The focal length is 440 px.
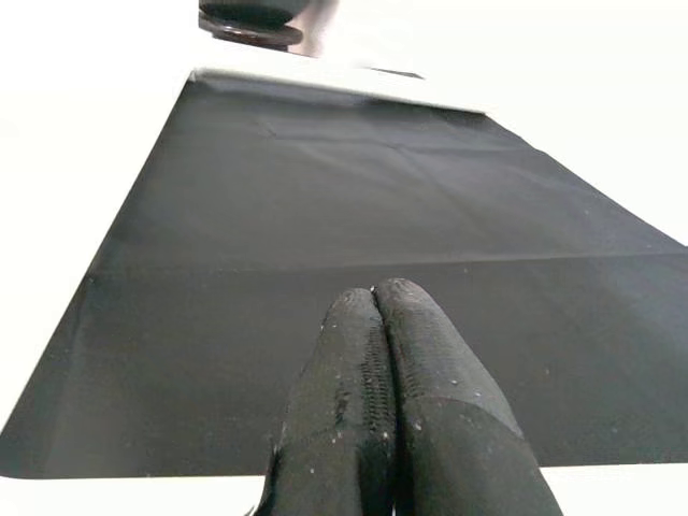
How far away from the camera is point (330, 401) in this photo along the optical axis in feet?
0.20

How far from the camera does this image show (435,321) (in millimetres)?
75

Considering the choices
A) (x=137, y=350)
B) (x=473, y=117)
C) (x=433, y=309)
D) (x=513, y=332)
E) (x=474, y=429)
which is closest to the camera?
(x=474, y=429)

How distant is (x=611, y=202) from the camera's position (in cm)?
54.8

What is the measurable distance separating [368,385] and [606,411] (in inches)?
9.71

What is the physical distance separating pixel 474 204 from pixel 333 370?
41.3 cm

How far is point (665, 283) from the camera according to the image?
408 mm

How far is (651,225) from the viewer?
515 millimetres

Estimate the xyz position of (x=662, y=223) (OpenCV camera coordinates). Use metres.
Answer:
(0.366, -0.039, 0.506)

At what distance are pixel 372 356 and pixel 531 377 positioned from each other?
0.734ft

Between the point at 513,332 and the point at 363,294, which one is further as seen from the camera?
the point at 513,332

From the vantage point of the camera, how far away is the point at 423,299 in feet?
0.27

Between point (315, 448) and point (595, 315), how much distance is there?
33.7 centimetres

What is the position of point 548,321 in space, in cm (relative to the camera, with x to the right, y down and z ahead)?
(14.2, 4.6, 30.9)

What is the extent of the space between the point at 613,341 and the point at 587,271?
9.7cm

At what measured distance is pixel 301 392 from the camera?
0.07 metres

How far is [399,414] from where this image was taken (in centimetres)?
6.2

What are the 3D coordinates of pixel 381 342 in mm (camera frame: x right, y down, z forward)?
(5, 14, 71)

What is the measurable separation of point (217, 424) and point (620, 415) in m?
0.22

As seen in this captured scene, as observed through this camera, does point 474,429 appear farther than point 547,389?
No

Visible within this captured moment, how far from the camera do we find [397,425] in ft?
0.20

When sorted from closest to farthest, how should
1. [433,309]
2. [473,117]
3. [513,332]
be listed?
[433,309] < [513,332] < [473,117]

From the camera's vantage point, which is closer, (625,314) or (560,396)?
(560,396)
